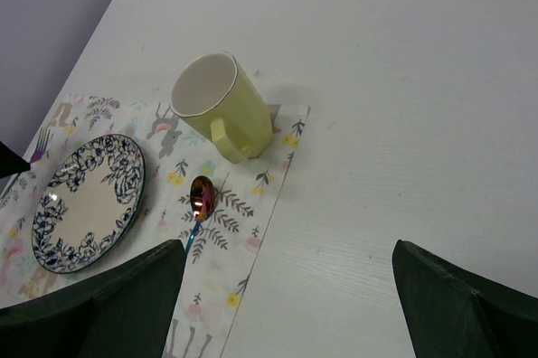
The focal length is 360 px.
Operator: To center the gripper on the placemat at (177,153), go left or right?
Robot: left
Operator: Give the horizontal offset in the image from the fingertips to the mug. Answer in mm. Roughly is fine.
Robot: left: 59 mm
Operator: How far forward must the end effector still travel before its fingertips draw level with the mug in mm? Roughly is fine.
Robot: 209 mm
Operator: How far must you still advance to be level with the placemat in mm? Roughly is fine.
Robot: 288 mm
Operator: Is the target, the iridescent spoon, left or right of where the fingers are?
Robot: left
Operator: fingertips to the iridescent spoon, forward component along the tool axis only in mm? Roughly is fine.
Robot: 191 mm
